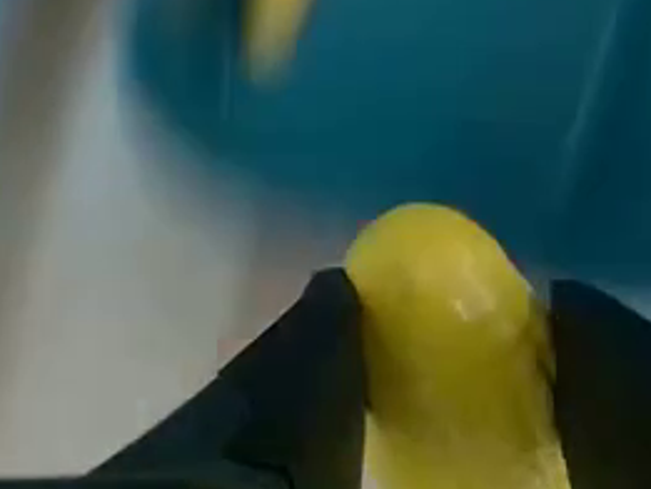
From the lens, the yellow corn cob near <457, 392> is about 0.099 m away.
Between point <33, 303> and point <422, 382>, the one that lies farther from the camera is point <33, 303>.
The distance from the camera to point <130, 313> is 0.228 m.
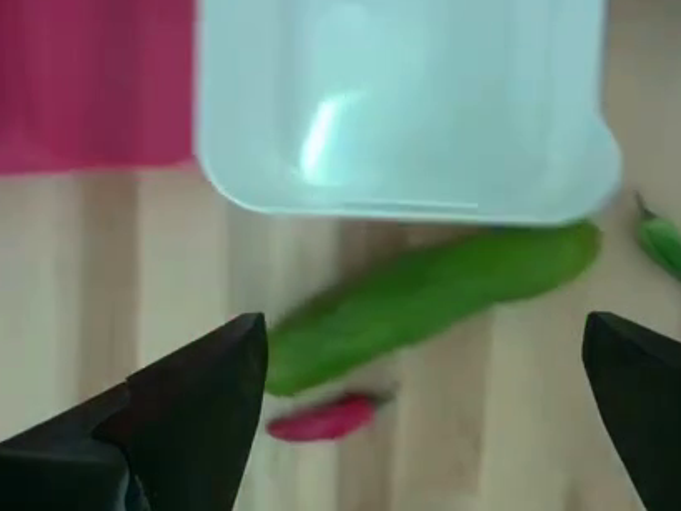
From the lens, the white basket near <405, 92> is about 0.244 m away.
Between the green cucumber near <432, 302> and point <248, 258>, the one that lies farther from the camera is point <248, 258>.
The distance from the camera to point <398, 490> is 0.269 m.
